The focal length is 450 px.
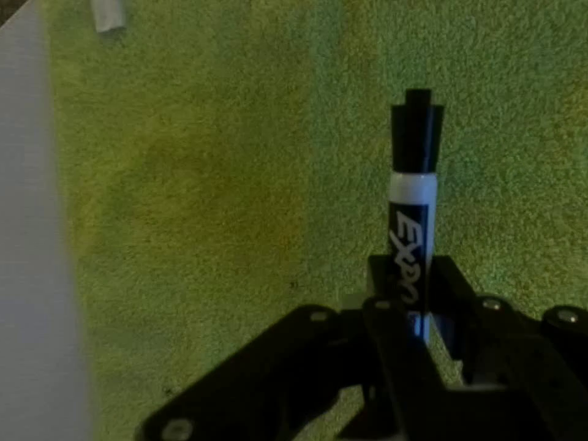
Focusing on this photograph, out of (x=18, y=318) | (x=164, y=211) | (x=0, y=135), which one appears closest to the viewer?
(x=164, y=211)

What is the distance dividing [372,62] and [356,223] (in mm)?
74

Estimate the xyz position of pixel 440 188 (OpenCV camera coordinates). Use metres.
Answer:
(0.065, -0.014, 0.195)

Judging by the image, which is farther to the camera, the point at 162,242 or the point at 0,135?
the point at 0,135

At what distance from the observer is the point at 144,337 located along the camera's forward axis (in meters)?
0.281

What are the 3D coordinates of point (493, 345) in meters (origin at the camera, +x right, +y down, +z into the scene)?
(0.046, 0.029, 0.100)

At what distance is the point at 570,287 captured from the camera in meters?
0.182

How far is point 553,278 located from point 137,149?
8.52 inches

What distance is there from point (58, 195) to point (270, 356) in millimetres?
226

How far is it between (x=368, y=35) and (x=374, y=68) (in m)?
0.014

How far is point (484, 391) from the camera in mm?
92

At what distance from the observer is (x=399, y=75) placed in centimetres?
19.2

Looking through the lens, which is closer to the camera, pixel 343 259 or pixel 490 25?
pixel 490 25

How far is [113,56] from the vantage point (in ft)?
0.802

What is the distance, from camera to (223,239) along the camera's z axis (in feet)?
0.802

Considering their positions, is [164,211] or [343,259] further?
[164,211]

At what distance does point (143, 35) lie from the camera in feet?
0.772

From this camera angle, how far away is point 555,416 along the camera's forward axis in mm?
74

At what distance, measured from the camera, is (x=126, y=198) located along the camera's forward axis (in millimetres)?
262

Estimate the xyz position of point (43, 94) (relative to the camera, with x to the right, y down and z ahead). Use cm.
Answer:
(-14.0, -7.1, 26.7)

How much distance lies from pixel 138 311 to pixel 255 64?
16.2cm

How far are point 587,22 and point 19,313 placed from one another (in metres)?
0.359

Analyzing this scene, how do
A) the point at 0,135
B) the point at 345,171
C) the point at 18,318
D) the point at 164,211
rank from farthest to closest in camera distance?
the point at 18,318 > the point at 0,135 > the point at 164,211 > the point at 345,171
